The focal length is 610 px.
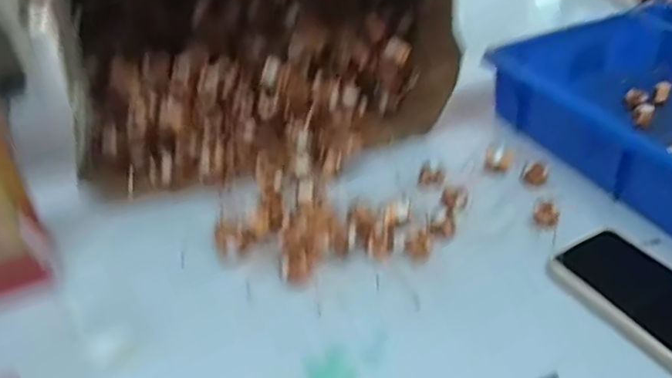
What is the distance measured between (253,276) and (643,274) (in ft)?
1.087

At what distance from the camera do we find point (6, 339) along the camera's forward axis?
1.558 ft

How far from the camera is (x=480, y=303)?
0.476 metres

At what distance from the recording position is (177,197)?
2.008 feet

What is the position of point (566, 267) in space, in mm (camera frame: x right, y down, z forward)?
(187, 64, 475)

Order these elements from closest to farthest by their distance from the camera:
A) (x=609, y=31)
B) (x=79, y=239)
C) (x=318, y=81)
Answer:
(x=79, y=239)
(x=318, y=81)
(x=609, y=31)

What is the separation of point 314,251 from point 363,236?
0.046m

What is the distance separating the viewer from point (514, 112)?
66.3 centimetres

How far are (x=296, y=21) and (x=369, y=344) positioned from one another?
336mm

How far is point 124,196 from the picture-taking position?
612 mm

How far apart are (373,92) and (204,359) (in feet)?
1.204

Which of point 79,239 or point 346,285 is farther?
point 79,239

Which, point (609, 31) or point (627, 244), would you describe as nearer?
point (627, 244)

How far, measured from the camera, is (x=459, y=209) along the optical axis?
56.4cm

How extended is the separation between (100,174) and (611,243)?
472 millimetres

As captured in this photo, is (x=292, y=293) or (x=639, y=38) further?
(x=639, y=38)

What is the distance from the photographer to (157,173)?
629 millimetres

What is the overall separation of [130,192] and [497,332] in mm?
375

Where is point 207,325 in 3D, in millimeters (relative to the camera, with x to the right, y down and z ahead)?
(-98, 106, 476)

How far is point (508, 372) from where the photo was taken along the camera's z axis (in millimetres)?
421

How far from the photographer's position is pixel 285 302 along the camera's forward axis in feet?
1.599

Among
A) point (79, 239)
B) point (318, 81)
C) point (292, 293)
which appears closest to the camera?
point (292, 293)

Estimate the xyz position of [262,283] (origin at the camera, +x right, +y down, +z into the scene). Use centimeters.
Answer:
(-5.9, 7.9, 50.5)
